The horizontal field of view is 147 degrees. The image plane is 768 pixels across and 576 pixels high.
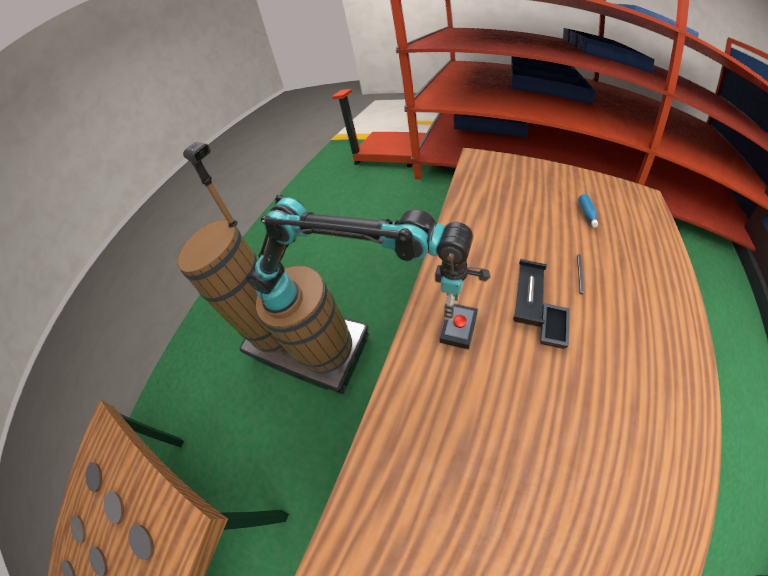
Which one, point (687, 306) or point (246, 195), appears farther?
point (246, 195)

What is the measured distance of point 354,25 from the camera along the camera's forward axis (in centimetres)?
414.8

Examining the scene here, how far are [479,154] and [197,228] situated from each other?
3.426 metres

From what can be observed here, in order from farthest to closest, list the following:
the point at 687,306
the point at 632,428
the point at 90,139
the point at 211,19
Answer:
the point at 211,19
the point at 90,139
the point at 687,306
the point at 632,428

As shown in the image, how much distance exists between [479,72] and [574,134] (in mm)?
1492

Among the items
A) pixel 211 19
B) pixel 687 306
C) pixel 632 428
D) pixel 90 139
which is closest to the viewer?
pixel 632 428

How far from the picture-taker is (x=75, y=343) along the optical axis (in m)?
2.493

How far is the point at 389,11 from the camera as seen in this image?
3760 mm

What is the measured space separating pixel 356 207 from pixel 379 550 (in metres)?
2.779

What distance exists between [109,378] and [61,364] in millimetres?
1655

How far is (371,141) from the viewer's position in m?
3.443

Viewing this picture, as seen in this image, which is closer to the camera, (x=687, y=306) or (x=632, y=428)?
(x=632, y=428)

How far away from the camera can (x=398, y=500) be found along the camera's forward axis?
67.7 centimetres

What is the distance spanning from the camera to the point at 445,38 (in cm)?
228.1

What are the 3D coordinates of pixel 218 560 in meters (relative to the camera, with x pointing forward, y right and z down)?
(1.133, -1.066, 1.755)

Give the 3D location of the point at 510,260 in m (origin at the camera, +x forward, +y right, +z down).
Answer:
(1.109, 0.501, -0.109)

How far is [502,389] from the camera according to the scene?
2.700 ft

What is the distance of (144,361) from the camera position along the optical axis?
2.167 metres

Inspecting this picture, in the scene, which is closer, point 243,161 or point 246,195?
point 246,195

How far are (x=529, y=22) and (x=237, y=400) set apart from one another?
6362 mm

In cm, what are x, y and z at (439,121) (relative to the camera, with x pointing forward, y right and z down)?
(342.5, 72.1, -216.2)

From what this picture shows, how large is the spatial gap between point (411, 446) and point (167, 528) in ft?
3.618

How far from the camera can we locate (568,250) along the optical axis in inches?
43.05
